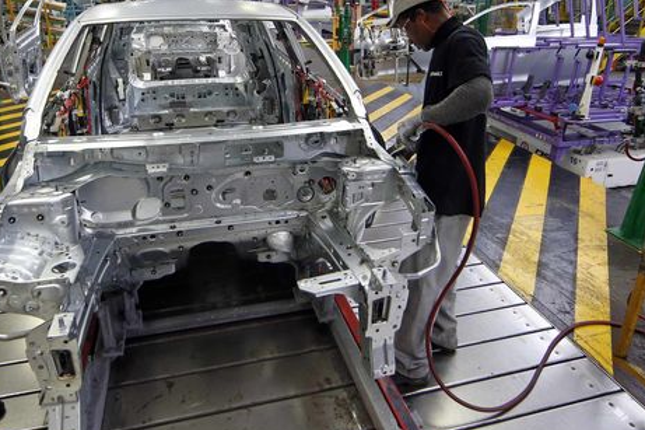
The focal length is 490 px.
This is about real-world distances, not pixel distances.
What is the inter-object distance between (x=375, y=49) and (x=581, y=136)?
3972mm

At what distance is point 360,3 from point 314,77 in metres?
8.03

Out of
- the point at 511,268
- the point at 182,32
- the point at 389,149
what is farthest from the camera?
the point at 182,32

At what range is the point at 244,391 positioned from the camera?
8.17 ft

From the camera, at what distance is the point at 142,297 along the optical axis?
119 inches

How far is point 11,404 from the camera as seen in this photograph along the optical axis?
2.37 m

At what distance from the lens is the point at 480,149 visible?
234 cm

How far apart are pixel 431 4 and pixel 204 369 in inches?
83.2

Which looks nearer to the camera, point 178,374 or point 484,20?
point 178,374

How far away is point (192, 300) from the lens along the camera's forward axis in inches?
120

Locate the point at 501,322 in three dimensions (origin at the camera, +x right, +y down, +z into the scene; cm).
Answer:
(105, 62, 309)

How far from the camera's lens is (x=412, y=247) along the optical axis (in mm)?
2019

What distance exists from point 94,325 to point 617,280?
11.1 feet

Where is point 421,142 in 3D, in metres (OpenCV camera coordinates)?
(0.47, -0.36, 2.40)

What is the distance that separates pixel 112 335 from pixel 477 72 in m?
2.15

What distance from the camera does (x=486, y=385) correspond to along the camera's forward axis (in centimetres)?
265

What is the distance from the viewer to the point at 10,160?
1996 mm

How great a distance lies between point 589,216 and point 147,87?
3.93m

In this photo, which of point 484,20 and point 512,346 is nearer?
point 512,346

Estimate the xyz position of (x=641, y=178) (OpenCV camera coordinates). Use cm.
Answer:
(232, -29, 382)

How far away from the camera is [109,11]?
7.89ft

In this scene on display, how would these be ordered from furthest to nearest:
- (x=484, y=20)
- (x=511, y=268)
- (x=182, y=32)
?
1. (x=484, y=20)
2. (x=182, y=32)
3. (x=511, y=268)

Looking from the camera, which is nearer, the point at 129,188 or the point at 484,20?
the point at 129,188
